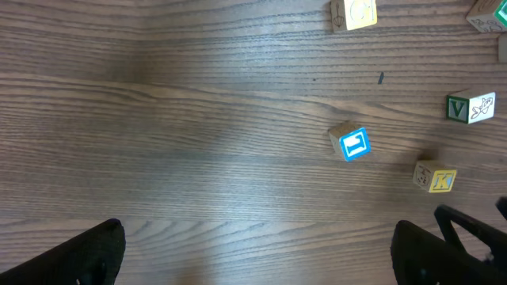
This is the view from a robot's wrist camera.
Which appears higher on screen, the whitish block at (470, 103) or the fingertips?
The whitish block at (470, 103)
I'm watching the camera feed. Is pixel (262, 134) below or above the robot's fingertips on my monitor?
Above
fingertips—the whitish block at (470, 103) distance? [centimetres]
Around 30.9 cm
